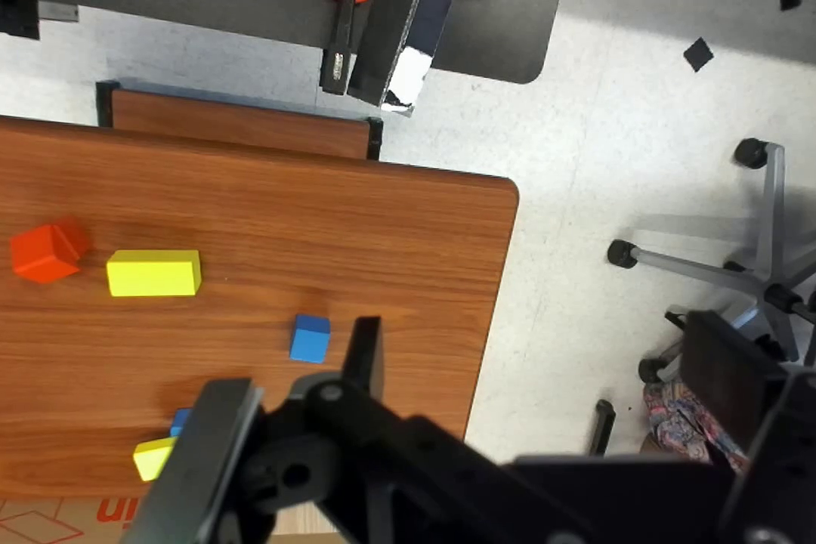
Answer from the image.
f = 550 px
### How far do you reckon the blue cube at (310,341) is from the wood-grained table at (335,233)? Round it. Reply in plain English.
distance from the blue cube to the wood-grained table is roughly 9 cm

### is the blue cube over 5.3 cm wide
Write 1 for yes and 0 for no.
0

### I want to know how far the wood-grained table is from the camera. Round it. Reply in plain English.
In this image, the depth of the wood-grained table is roughly 46 cm.

